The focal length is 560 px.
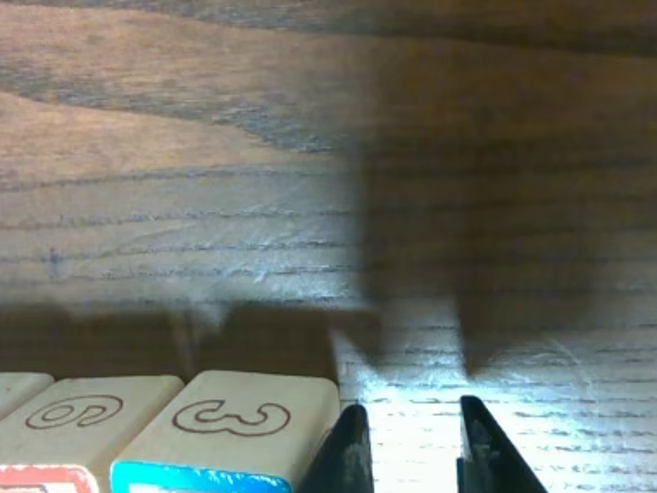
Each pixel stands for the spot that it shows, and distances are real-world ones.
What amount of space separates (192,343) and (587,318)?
7.7 cm

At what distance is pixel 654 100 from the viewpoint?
3.35 inches

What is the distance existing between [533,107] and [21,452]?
10.3 cm

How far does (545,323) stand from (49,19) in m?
0.11

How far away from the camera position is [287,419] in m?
0.10

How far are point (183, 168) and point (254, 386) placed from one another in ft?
0.14

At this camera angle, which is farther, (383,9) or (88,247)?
(88,247)

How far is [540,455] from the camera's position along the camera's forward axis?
0.10 meters

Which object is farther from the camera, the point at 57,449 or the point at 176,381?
the point at 176,381

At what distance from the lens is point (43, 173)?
117 mm

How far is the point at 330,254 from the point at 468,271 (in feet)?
0.09

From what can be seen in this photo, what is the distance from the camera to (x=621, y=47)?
8.5 cm

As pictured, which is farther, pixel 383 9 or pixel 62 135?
pixel 62 135

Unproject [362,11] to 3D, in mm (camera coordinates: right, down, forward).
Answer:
(6, -39, 94)

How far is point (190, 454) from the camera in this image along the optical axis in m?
0.09

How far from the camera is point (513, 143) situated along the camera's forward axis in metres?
0.09

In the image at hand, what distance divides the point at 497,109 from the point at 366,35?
2.5 cm

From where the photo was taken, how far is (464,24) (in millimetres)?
90

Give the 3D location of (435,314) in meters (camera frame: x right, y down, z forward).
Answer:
(0.020, 0.013, 0.103)

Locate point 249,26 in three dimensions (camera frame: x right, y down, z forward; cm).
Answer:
(-1.3, -3.8, 9.9)

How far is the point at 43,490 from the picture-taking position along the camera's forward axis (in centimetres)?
9.6
